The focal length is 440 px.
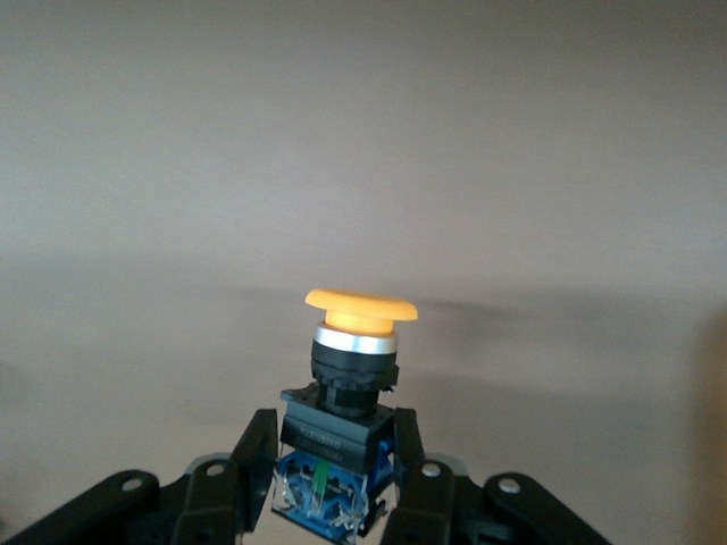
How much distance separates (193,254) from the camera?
0.874ft

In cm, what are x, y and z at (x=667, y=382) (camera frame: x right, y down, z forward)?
(16.2, 5.8, 23.4)

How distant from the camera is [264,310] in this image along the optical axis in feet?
0.860

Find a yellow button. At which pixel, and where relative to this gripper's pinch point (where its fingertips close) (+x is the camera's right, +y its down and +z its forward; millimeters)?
(345, 376), offset (4, -27, -21)

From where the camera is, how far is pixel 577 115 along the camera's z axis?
0.234m

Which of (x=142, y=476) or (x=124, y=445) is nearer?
(x=142, y=476)

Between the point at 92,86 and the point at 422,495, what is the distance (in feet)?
0.984

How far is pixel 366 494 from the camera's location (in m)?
0.138

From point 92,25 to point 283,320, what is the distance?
218mm

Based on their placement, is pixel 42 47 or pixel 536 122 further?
pixel 42 47

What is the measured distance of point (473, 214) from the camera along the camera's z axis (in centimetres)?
24.4

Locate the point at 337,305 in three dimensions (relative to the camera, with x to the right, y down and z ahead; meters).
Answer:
(-0.010, 0.011, 0.148)

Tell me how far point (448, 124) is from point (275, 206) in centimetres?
10.9

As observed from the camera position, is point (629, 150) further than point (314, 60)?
No

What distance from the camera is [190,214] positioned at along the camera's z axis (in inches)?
10.45

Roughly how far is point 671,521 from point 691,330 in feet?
0.344

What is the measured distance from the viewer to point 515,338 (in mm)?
244

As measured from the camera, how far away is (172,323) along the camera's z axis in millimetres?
270
